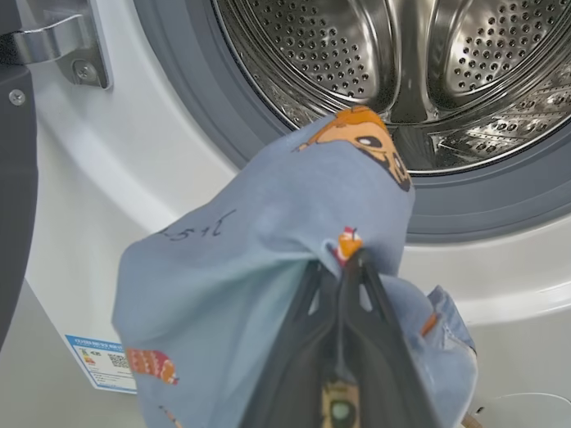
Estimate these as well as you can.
By how much does the camera's distance to the spot at (508, 414) exceed its distance to the spot at (543, 219)?
=> About 16.0 cm.
Tell me how far it is between the spot at (10, 173) and the gasket located at (564, 174).
=> About 31.8 cm.
Is it the case that the spot at (466, 277) is closer to the camera than the gasket located at (564, 174)?
=> No.
What's the depth of the spot at (38, 114) in this frame?
=> About 25.7 cm.
Guess how far the spot at (11, 5) is from the lens.
=> About 18.8 cm.
Report the depth value at the spot at (10, 97).
=> About 20.3 cm.
The spot at (10, 173) is how far from the camera?
=> About 21.4 cm.
